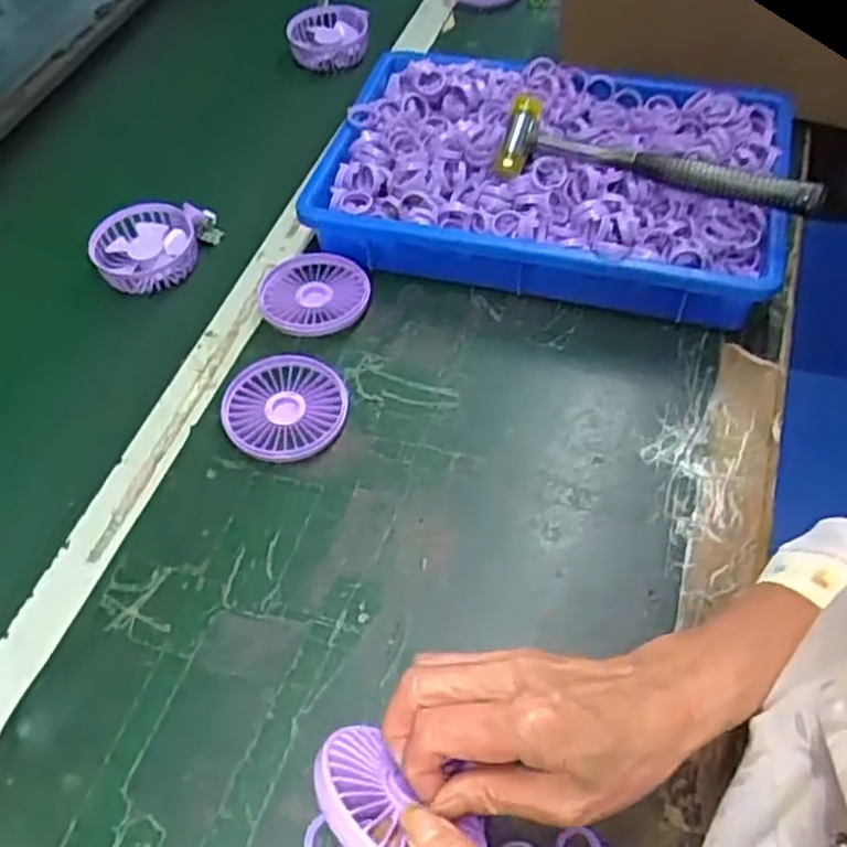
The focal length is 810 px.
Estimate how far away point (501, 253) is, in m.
0.644
